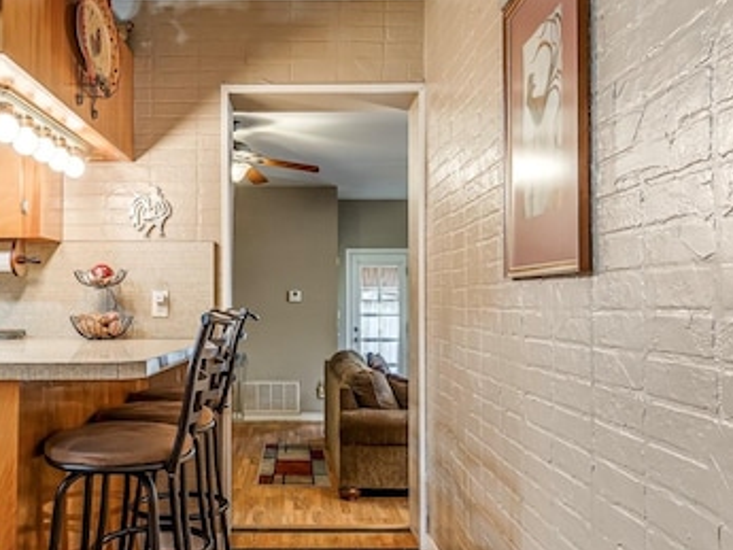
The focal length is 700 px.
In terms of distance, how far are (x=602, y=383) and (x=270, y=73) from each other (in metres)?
2.48

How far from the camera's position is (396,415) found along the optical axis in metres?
4.14

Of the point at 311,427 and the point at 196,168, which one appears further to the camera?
the point at 311,427

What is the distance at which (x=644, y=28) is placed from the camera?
1.23 meters

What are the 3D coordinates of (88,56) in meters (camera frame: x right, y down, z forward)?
(-1.00, -0.78, 2.44)

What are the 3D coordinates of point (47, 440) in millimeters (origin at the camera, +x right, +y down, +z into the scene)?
(-874, 454, 1822)

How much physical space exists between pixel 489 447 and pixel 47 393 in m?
1.33

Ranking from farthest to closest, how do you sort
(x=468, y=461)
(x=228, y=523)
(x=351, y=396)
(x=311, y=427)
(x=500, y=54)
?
1. (x=311, y=427)
2. (x=351, y=396)
3. (x=228, y=523)
4. (x=468, y=461)
5. (x=500, y=54)

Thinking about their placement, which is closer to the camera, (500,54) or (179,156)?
(500,54)

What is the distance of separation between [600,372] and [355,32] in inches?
97.8

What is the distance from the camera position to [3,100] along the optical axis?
2248mm

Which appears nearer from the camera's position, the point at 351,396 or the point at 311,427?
the point at 351,396

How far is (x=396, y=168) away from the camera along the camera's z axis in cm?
637

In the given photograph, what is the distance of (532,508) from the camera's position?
178cm

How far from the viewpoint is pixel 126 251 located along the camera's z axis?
3.25 meters

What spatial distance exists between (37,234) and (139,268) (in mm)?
481

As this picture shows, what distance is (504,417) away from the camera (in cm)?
204

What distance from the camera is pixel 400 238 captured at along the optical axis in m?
7.91

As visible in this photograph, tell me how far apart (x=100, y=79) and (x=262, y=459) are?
333 centimetres

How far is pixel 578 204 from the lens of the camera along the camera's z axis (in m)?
1.43

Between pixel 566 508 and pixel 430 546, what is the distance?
5.79ft

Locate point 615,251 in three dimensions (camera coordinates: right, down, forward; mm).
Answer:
(450, -41, 1331)

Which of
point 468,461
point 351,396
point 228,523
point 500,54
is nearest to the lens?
point 500,54
